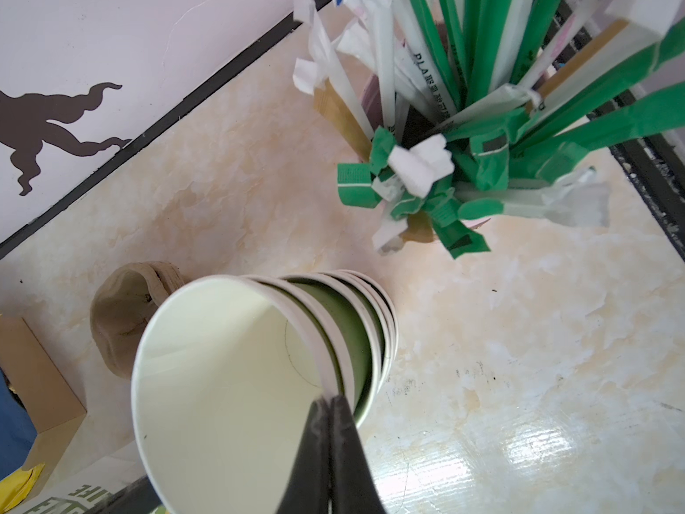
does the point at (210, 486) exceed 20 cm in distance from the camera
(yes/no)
no
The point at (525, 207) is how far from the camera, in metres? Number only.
0.112
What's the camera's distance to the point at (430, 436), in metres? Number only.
0.308
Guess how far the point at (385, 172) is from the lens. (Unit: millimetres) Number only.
112
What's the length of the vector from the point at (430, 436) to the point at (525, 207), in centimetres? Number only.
27.0
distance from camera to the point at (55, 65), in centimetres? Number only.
32.0
